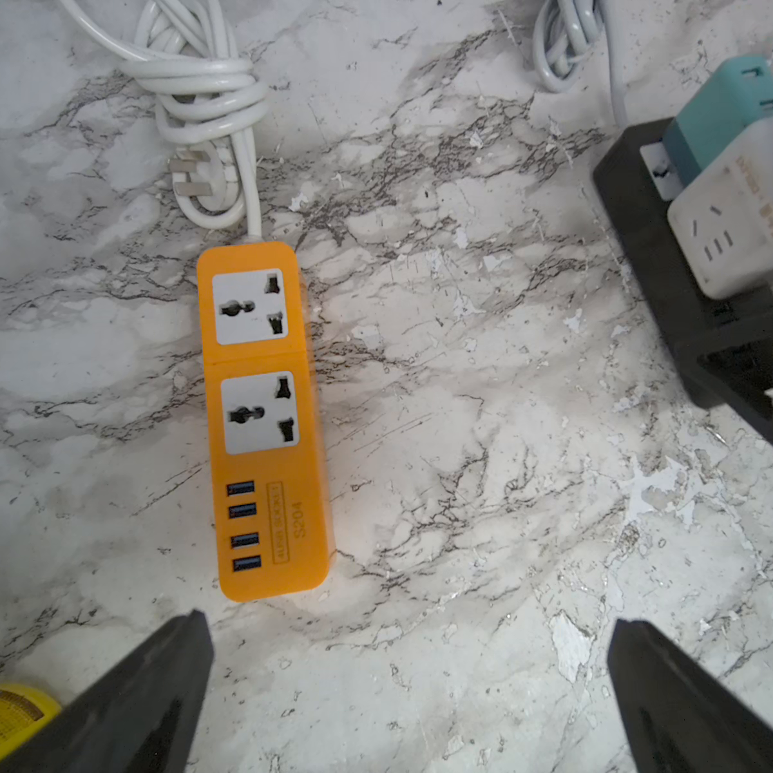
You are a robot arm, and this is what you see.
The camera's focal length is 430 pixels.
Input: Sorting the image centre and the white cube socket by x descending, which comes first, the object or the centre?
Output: The object
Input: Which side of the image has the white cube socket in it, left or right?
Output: Right
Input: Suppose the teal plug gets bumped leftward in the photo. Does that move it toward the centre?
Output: Yes
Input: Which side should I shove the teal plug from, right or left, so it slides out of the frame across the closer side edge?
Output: Left
